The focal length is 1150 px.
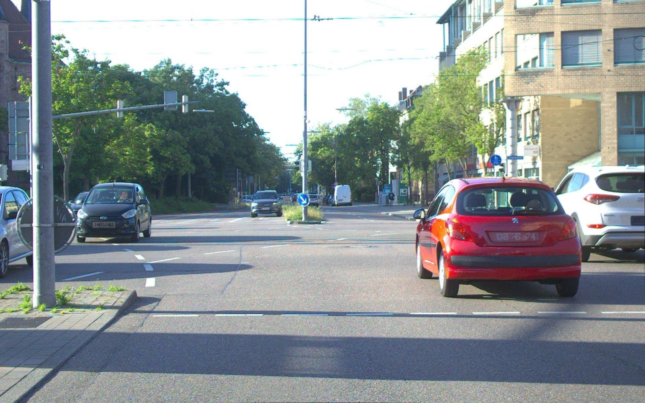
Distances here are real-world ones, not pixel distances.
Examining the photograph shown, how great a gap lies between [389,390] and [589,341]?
3111 millimetres

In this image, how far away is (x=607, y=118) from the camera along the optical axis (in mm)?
75396

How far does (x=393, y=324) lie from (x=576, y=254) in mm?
2560

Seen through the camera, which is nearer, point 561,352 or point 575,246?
point 561,352

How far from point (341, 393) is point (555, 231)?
5.62 metres

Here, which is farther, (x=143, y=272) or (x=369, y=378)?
(x=143, y=272)

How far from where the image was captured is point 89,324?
11.9 m

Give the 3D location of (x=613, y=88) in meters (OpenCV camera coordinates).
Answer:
(16.28, -6.00, 63.88)

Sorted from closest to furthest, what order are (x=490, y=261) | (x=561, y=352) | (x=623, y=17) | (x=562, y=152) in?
(x=561, y=352)
(x=490, y=261)
(x=623, y=17)
(x=562, y=152)

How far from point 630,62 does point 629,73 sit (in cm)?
69

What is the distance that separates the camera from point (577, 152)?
75440 mm

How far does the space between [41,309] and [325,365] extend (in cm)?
490

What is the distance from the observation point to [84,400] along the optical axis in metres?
8.02

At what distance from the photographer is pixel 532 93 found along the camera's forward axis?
65.6 meters

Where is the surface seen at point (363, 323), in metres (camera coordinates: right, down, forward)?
(0.44, 1.30, 11.89)

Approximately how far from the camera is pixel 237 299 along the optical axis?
14330mm

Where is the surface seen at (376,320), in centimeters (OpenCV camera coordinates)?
(60, 130, 1219)

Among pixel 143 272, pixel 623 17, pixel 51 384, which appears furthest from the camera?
pixel 623 17

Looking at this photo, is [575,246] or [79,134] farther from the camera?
[79,134]

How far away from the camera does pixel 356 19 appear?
30.7 metres

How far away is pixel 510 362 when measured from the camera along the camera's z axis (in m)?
9.49

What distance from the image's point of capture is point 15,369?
9.11m

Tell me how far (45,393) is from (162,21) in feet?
70.2
